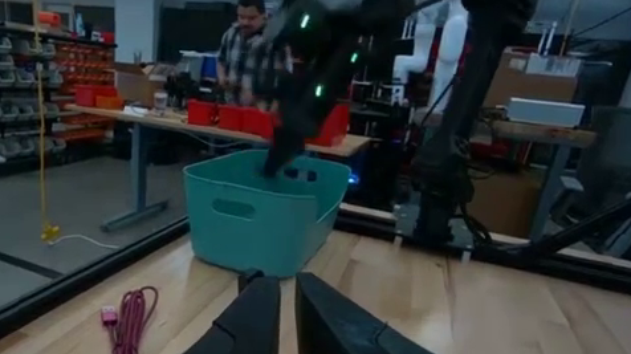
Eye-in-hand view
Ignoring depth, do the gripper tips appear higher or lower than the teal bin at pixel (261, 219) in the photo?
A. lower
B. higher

A

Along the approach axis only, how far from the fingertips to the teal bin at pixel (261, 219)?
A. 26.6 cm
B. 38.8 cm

B

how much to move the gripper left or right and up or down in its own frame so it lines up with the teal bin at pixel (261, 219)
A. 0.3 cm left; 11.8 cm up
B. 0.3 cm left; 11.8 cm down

B

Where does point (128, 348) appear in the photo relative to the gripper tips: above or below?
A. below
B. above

A

